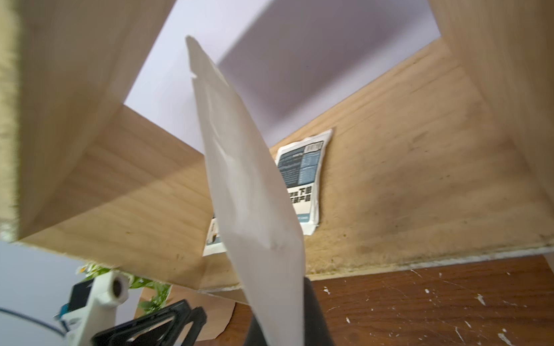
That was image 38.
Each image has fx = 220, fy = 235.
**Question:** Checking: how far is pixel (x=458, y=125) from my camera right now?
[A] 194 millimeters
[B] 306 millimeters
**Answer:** A

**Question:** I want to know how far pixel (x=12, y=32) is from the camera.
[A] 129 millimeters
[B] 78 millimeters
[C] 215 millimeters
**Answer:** B

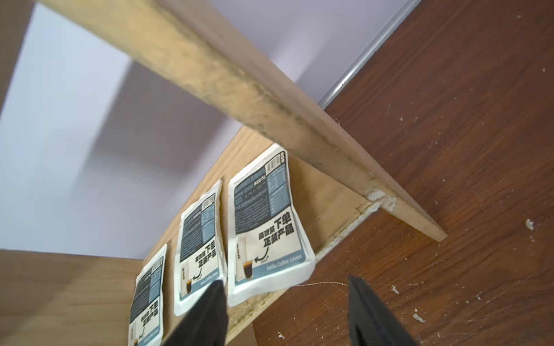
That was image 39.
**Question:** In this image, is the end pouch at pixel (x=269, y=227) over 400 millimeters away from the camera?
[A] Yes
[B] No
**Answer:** B

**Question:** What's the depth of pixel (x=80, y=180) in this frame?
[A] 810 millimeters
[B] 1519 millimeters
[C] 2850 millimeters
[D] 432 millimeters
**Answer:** D

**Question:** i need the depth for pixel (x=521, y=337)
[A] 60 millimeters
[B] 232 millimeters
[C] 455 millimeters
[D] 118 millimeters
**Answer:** B

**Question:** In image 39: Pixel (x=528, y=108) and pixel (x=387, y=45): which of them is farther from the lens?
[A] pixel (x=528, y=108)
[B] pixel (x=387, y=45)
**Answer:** B

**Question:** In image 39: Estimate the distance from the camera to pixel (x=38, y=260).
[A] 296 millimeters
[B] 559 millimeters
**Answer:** A

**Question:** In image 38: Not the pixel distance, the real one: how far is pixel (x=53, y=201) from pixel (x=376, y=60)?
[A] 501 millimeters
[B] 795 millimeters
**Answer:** A

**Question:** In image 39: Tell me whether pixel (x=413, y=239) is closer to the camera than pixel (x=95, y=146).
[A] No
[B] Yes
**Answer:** B

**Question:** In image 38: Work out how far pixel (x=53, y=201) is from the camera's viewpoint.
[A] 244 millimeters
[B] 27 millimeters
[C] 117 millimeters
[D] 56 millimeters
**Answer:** A

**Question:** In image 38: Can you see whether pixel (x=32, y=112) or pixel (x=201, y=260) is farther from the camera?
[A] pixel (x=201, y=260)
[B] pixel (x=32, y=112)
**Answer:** A

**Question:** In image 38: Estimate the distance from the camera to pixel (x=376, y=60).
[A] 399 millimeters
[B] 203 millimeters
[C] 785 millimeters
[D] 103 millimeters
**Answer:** A

